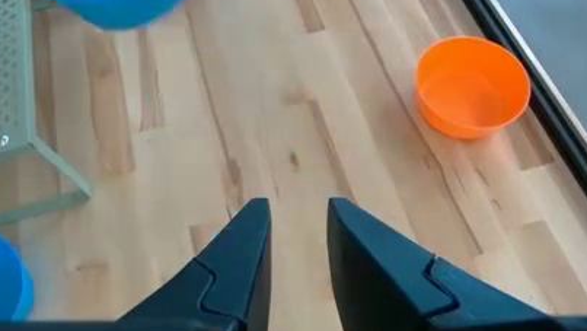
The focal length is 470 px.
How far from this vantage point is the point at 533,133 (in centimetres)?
53.9

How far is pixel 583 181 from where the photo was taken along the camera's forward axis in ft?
1.667

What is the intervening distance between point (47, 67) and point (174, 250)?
0.304m

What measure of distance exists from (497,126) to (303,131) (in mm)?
201

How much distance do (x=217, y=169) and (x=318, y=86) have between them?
0.515 ft

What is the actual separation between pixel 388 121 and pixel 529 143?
0.502 feet

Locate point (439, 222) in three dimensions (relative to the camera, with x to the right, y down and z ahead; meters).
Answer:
(0.147, 0.057, 0.496)

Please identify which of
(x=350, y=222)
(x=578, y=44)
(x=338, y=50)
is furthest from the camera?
(x=578, y=44)

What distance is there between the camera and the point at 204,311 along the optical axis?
0.200 ft

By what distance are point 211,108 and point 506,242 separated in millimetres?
346

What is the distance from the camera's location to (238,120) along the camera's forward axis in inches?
21.66

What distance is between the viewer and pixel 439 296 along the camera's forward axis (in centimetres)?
6.7

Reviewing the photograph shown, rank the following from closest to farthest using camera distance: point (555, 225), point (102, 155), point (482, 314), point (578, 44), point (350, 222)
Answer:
point (482, 314) < point (350, 222) < point (555, 225) < point (102, 155) < point (578, 44)

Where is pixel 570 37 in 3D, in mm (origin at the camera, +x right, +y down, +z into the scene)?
(932, -434, 1635)

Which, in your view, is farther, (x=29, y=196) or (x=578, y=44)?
(x=578, y=44)

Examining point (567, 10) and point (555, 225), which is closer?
point (555, 225)

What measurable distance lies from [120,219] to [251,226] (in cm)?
44.8

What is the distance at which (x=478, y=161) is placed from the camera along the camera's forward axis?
52.5 centimetres

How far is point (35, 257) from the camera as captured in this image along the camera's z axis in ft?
1.578

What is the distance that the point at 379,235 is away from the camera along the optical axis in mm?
89

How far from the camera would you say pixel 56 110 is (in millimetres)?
558

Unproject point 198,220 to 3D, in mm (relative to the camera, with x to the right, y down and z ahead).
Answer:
(-100, 58, 498)

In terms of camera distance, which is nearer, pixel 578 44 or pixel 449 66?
pixel 449 66
